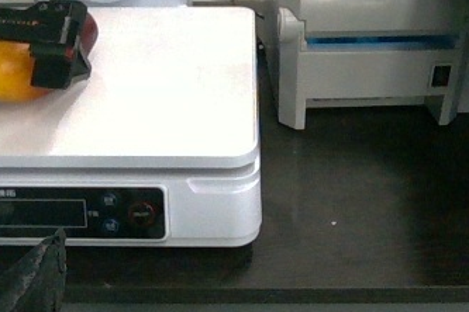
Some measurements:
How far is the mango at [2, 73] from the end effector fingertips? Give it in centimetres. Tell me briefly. About 33.2 cm.
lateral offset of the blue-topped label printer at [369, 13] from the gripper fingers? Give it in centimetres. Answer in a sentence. I'd say 10.0 cm right.
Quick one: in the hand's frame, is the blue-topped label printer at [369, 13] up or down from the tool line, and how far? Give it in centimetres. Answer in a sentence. The gripper's vertical error to the blue-topped label printer at [369, 13], expressed in its own frame, is 9.7 cm down.
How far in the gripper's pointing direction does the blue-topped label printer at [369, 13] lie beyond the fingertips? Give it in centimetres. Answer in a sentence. The blue-topped label printer at [369, 13] is 40.5 cm ahead.
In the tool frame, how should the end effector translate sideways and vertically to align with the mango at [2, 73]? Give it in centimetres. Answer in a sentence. Aligning the claw with the mango at [2, 73] in the gripper's own frame takes 17.2 cm left and 9.3 cm down.
